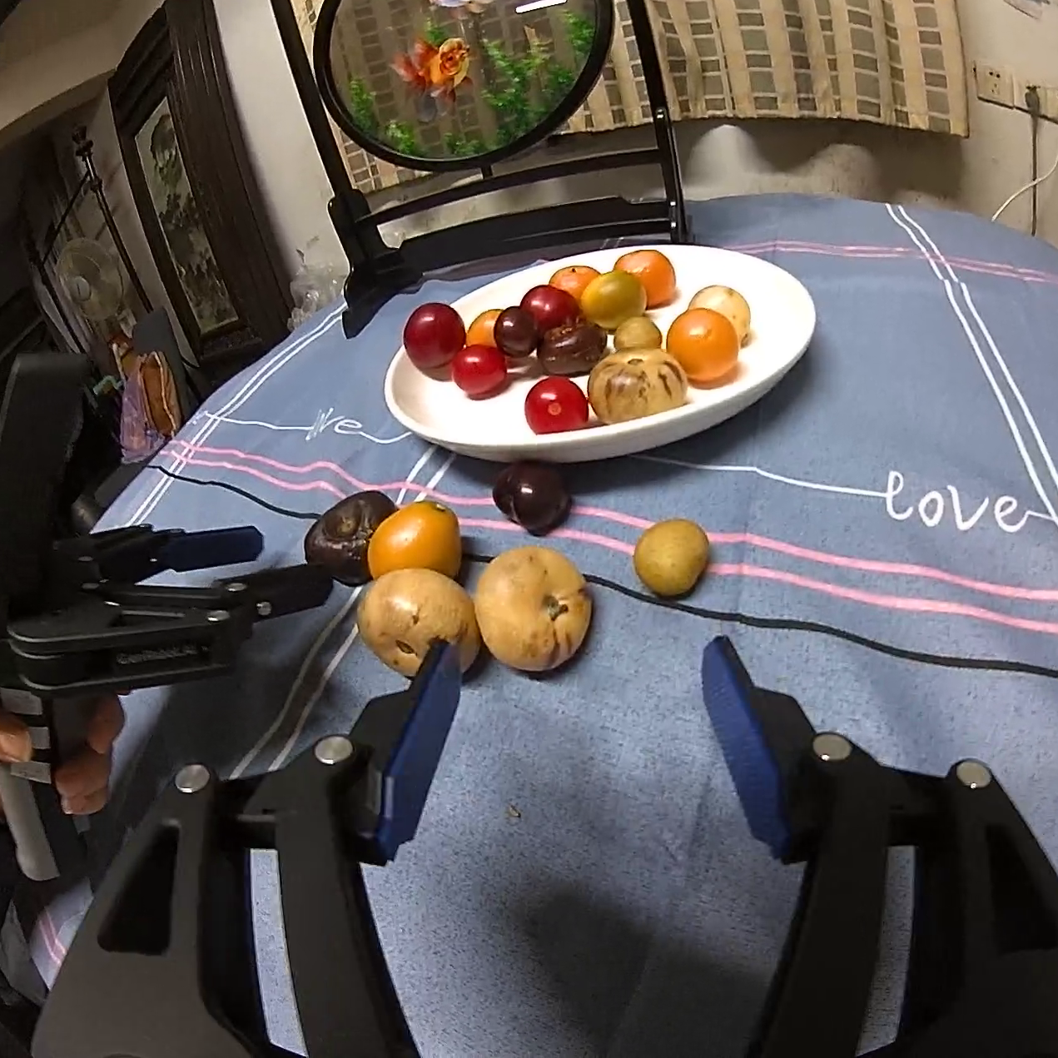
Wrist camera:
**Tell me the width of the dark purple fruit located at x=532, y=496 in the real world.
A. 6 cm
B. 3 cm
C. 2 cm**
B

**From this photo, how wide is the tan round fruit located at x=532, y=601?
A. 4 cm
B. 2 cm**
A

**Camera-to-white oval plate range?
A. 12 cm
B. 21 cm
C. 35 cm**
B

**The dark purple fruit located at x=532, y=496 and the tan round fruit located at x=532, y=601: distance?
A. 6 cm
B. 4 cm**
A

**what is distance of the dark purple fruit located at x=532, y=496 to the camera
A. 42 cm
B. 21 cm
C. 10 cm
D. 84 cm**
B

